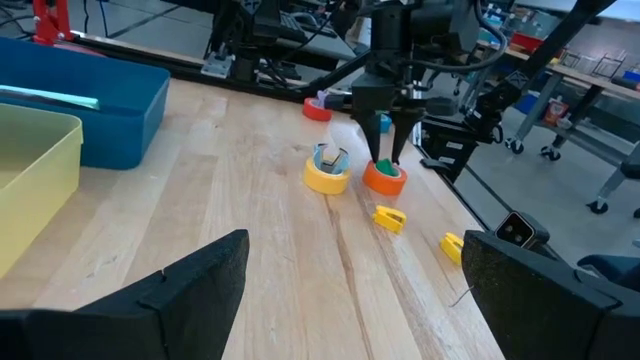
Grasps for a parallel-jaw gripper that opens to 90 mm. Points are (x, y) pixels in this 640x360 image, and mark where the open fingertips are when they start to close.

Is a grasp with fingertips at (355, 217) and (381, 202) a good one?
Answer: No

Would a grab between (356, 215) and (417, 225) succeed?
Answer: Yes

